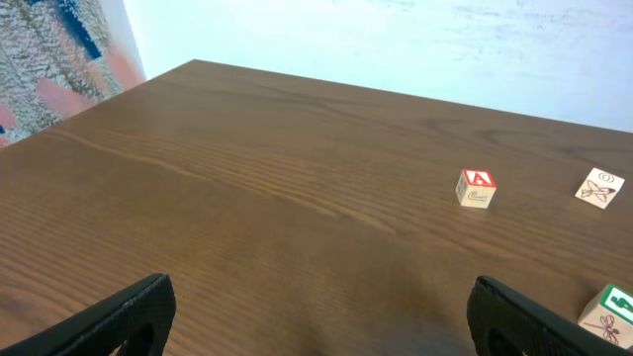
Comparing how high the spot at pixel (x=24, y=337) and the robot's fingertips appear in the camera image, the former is lower.
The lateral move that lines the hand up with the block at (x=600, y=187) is 0.313 meters to the right.
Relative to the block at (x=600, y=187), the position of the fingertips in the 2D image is lower.
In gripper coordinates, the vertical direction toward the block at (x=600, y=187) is down.
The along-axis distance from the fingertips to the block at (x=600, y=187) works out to 0.242 meters.
